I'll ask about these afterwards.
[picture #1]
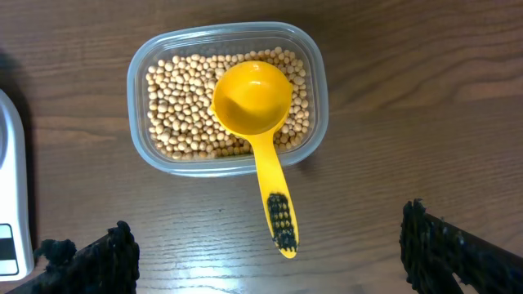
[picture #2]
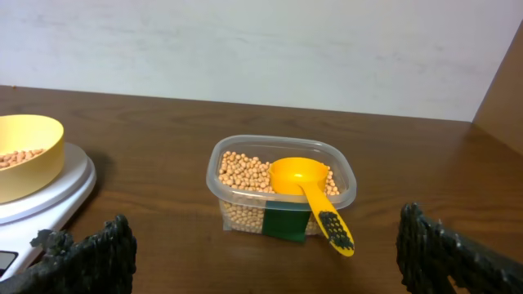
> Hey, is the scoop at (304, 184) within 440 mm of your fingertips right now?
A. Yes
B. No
A. Yes
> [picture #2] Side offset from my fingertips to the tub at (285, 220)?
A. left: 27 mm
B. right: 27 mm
B. right: 27 mm
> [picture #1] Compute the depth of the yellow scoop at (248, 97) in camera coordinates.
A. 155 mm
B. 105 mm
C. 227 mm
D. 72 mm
C. 227 mm
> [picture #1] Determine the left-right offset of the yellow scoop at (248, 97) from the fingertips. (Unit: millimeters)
left: 10 mm
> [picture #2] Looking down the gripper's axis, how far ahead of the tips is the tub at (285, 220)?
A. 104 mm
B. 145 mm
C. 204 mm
B. 145 mm
